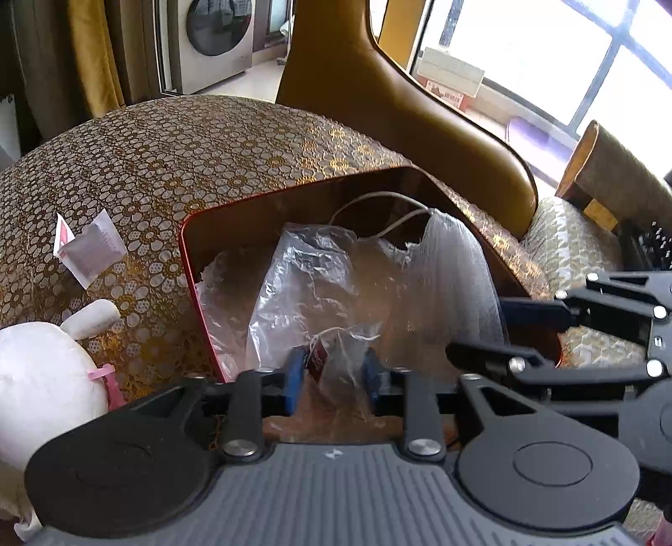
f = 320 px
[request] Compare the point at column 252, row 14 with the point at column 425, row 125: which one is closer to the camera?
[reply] The point at column 425, row 125.
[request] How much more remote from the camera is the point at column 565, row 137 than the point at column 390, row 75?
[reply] 110 cm.
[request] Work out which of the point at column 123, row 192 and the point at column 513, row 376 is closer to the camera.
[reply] The point at column 513, row 376.
